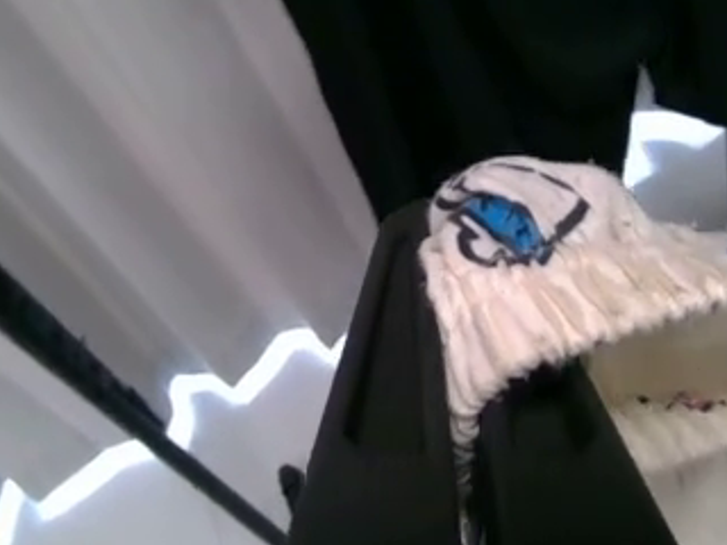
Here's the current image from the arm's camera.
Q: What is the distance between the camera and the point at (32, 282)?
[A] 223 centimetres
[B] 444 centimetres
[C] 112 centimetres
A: [C] 112 centimetres
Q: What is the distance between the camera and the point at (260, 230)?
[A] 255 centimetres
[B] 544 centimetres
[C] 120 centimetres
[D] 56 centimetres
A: [C] 120 centimetres
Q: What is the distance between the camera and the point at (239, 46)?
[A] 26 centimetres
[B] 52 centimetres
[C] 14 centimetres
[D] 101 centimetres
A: [D] 101 centimetres
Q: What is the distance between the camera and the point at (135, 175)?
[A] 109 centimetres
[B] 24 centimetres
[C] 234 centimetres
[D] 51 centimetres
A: [A] 109 centimetres
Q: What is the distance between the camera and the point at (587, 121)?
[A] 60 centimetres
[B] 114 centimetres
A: [A] 60 centimetres
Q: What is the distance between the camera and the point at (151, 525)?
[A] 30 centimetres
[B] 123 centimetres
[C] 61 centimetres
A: [B] 123 centimetres
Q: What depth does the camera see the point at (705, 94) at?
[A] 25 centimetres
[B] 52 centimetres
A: [B] 52 centimetres
